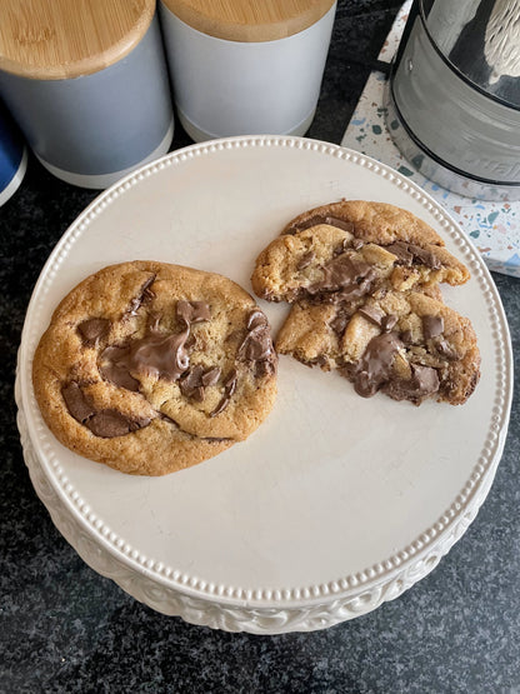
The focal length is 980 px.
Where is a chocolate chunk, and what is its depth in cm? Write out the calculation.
Pixel: (146, 358)
Edge pixels: (100, 370), (185, 348)
Apparent span = √((185 − 100)² + (370 − 348)²) = 88 px
True span ≈ 4.2 cm
Depth = focal length × true span ÷ apparent span = 980 × 4.2 ÷ 88 = 46.8 cm
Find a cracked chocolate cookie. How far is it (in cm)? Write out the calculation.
Pixel: (155, 367)
Edge pixels: (33, 379), (275, 354)
Apparent span = √((275 − 33)² + (379 − 354)²) = 243 px
True span ≈ 11.8 cm
Depth = focal length × true span ÷ apparent span = 980 × 11.8 ÷ 243 = 47.6 cm
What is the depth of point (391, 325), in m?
0.482
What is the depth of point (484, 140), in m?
0.536
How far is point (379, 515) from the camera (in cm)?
47.4
